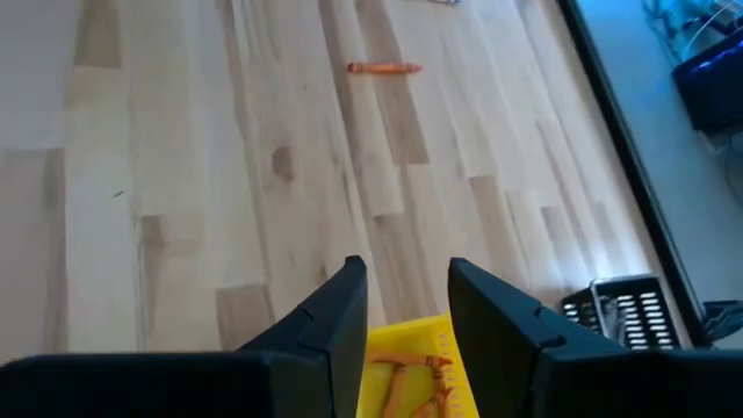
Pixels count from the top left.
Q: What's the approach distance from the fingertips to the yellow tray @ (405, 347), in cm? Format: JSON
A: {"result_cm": 16.3}
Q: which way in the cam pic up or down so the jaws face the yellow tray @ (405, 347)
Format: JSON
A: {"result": "down"}
